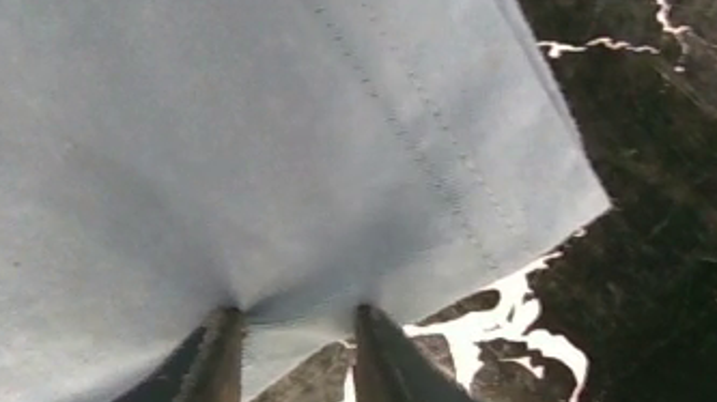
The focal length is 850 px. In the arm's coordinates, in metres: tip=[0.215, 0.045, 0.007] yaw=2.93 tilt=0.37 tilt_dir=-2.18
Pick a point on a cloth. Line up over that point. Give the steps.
Cloth: at (50, 29)
Where the gripper would land: (289, 320)
Error right in the image ≈ -0.034 m
Error up in the image ≈ 0.056 m
Image right, in the arm's axes = (cos(yaw), sin(yaw)) = (cos(2.93), sin(2.93)) = (-0.978, 0.210)
Image up, in the arm's axes = (-sin(yaw), cos(yaw)) = (-0.210, -0.978)
Move = error right × image right + error up × image up = -0.034 × (-0.978, 0.210) + 0.056 × (-0.210, -0.978) = (0.021, -0.062) m
Goal = tip + move = (0.215, 0.045) + (0.021, -0.062) = (0.236, -0.017) m
Distance to move = √(0.021² + (-0.062)²) = 0.065 m
Lined up already (within 0.02 m)? 0.065 ≥ 0.02, so no
